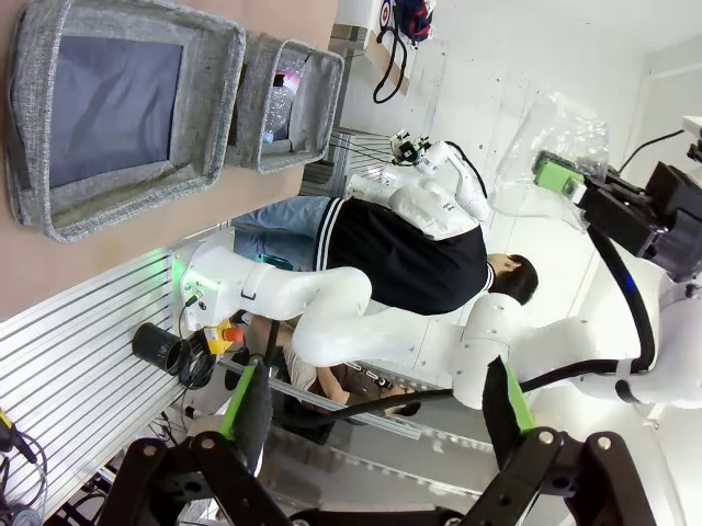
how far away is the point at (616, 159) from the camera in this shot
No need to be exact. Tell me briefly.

293 cm or so.

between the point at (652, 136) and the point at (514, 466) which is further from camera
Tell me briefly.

Probably the point at (652, 136).

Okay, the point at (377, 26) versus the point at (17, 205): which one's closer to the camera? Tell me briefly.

That's the point at (17, 205).

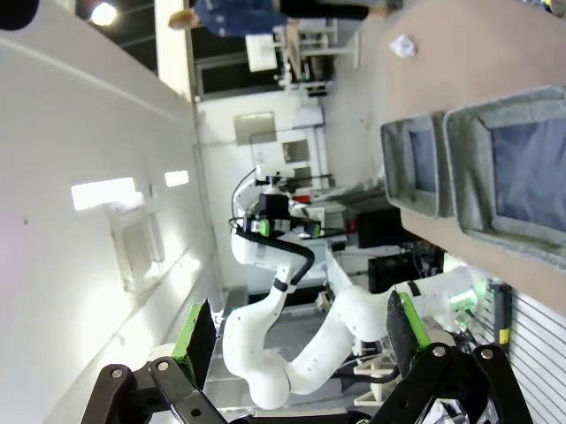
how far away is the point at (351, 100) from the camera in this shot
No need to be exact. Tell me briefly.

414 cm or so.

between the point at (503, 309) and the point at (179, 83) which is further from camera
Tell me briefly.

Probably the point at (179, 83).

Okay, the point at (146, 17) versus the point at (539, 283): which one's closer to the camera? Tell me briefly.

That's the point at (539, 283).

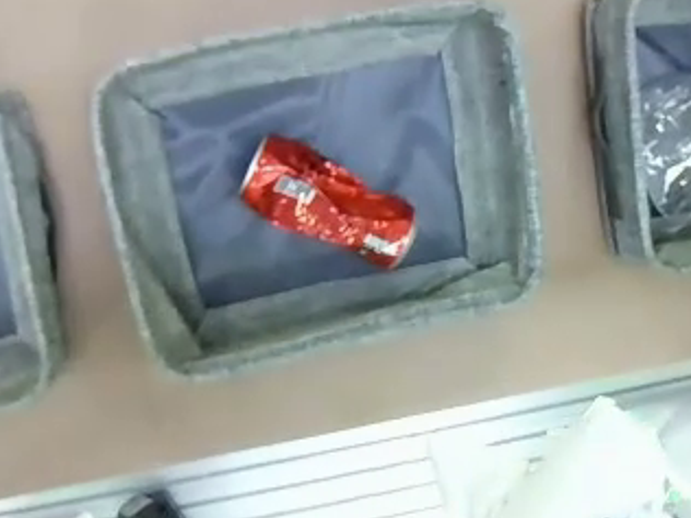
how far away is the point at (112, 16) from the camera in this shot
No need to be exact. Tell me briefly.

56 cm or so.

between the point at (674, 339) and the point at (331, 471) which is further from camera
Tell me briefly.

Probably the point at (331, 471).

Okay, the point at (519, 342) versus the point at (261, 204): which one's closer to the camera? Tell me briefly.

That's the point at (261, 204).

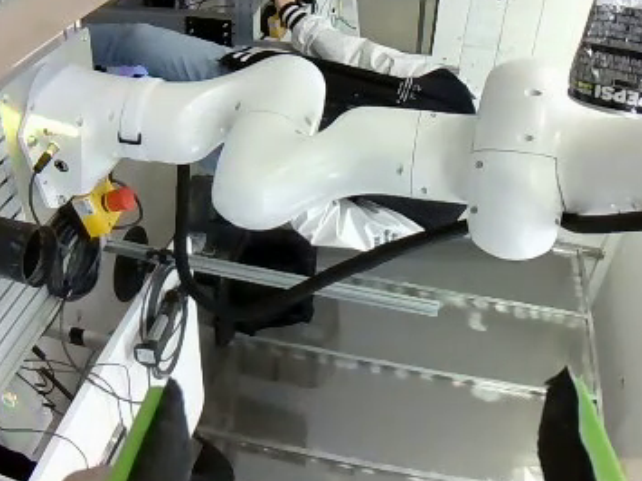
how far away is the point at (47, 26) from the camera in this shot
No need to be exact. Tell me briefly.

62 cm or so.

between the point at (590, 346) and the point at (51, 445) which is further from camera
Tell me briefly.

Probably the point at (590, 346).

